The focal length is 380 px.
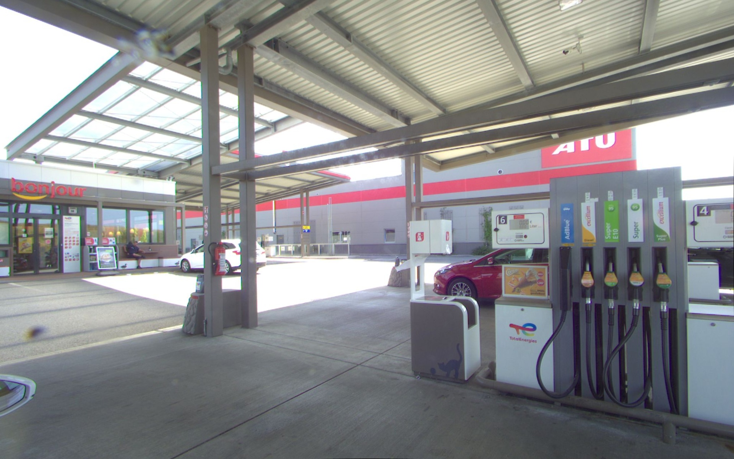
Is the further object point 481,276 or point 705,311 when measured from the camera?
point 481,276

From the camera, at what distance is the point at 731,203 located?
2.75 metres

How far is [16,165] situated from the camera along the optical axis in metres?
14.8

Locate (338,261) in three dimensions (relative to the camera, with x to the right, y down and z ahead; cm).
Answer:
(-200, 166, 2584)

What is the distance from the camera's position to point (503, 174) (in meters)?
29.4

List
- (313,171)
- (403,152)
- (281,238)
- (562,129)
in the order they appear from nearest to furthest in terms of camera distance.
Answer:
(562,129) → (403,152) → (313,171) → (281,238)

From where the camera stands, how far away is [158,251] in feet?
63.3

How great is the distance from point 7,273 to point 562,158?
31.3 m

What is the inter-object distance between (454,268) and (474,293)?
69 cm

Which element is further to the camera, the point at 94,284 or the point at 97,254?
the point at 97,254

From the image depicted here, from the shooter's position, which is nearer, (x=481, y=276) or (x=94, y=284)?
(x=481, y=276)

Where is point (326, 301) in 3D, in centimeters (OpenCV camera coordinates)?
(-99, 152, 907)

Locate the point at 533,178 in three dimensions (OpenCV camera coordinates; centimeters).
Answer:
(1249, -421, 2828)

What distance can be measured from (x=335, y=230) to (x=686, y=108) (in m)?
35.7

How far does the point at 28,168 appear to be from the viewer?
1515cm

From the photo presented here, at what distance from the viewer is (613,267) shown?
10.4 feet

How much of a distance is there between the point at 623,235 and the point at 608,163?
2718 centimetres

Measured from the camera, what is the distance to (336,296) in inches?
398

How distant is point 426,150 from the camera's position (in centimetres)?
460

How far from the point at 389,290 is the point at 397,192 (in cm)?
2421

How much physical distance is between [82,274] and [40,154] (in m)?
5.09

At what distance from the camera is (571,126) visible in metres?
3.75

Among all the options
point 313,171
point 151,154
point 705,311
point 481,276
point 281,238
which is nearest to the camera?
point 705,311
